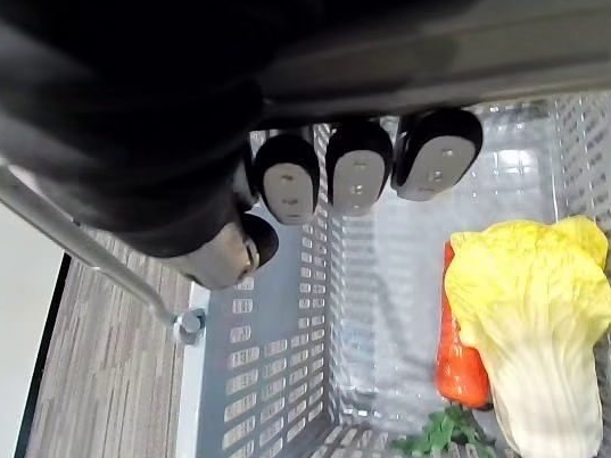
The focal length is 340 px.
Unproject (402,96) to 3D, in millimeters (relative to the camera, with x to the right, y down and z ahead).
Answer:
(20, -27, 71)

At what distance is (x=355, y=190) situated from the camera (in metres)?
0.10

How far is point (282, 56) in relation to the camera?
64 mm

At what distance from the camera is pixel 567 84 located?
0.07 metres

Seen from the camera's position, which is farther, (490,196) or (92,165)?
(490,196)

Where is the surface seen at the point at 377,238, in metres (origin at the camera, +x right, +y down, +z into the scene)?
(0.076, 0.009, 0.369)

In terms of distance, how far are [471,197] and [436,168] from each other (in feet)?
0.94

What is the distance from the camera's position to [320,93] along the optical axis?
72 mm

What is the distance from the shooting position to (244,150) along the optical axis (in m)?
0.07

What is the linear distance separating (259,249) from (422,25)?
0.07 m

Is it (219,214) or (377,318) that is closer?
(219,214)

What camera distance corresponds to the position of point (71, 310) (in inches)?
43.21

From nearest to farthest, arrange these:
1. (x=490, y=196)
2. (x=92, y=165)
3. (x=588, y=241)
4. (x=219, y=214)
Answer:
(x=92, y=165) → (x=219, y=214) → (x=588, y=241) → (x=490, y=196)

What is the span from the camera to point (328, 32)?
60mm

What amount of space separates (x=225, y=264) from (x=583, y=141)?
0.993ft

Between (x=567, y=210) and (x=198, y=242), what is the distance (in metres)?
0.32

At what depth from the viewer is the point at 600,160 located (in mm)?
248
